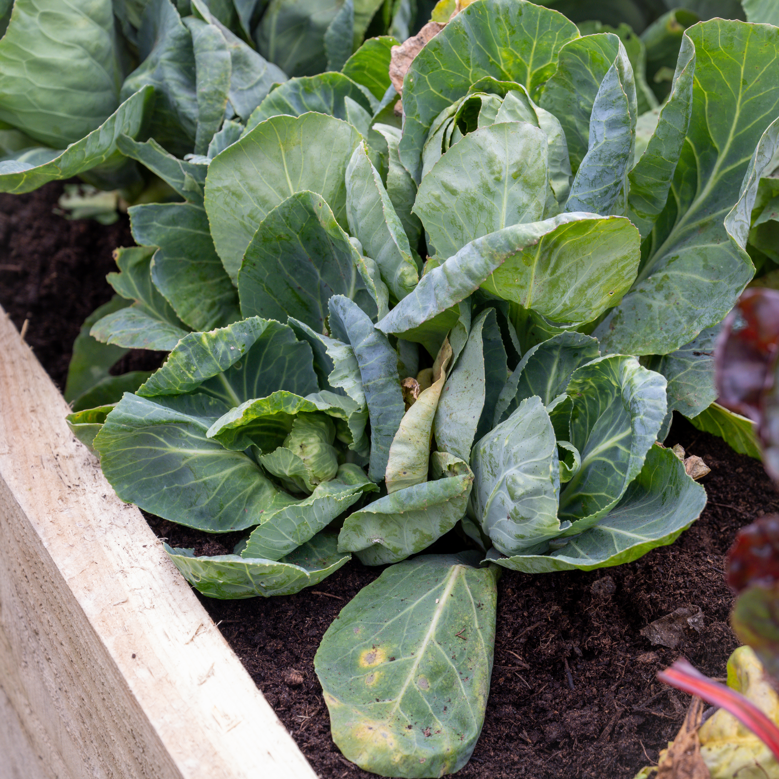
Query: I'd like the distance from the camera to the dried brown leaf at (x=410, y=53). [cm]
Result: About 64 cm.
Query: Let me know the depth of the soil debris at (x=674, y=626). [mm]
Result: About 580 mm.
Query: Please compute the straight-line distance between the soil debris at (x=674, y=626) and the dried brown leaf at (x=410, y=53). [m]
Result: About 0.38 m.
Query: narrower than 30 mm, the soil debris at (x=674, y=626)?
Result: Yes.
